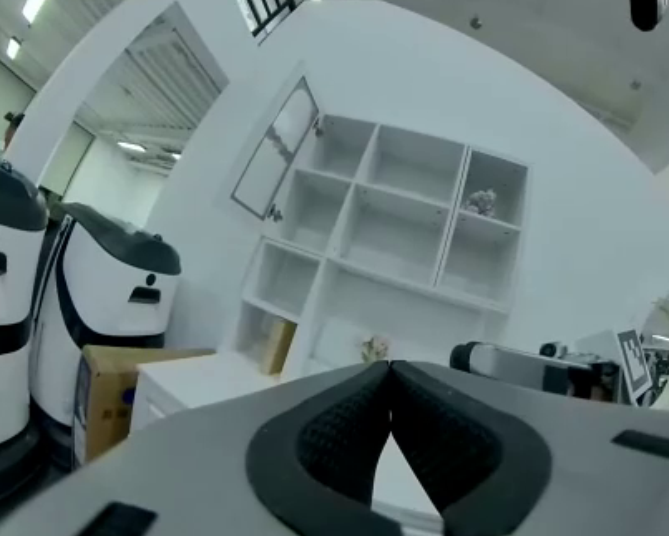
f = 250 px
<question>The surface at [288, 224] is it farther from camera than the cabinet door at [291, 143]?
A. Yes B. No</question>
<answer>A</answer>
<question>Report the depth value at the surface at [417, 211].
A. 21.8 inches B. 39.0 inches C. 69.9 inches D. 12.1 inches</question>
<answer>B</answer>
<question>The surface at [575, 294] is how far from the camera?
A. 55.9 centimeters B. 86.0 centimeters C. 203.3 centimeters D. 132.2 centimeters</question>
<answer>B</answer>
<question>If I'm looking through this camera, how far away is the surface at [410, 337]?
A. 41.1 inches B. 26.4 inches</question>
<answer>A</answer>
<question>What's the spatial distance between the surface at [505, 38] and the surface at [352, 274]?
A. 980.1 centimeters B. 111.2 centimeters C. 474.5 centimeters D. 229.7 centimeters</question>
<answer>C</answer>
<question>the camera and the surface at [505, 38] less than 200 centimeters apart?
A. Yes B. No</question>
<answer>B</answer>
